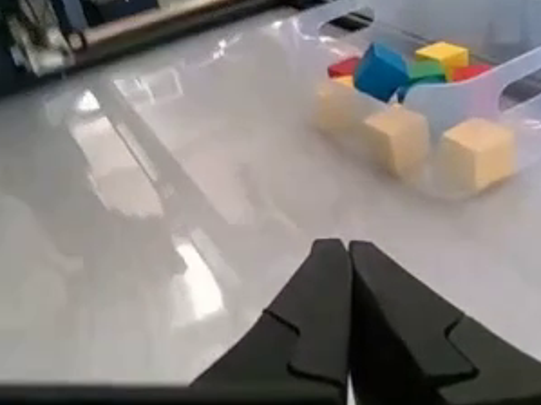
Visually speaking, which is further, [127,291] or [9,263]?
[9,263]

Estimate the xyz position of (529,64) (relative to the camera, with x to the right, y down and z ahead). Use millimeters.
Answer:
(143, -77, 316)

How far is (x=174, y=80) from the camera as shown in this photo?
0.606 meters

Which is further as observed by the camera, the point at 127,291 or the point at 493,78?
the point at 127,291

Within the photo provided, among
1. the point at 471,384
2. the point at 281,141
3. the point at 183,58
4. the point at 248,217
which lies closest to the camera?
the point at 471,384

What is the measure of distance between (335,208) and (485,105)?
4.25 inches

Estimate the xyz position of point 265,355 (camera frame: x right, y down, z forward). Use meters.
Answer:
(-0.001, 0.017, 0.065)

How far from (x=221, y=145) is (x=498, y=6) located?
0.777 feet

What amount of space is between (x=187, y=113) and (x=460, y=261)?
1.002ft

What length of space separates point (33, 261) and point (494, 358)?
1.239ft

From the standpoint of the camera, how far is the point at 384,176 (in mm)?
383

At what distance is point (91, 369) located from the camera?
0.305m

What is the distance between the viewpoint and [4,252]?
16.13 inches

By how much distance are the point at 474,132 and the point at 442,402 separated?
298 mm

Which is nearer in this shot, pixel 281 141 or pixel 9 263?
pixel 9 263

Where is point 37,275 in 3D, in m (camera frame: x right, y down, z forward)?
(-0.149, 0.046, 0.380)

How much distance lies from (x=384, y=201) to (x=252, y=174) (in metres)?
0.104

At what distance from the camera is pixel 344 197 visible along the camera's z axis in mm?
375

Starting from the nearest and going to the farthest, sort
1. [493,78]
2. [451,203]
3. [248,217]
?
1. [493,78]
2. [451,203]
3. [248,217]

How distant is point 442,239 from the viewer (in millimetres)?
323

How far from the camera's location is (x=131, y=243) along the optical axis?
1.267 ft

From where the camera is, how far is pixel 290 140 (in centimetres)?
44.8

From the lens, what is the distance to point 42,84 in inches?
27.11
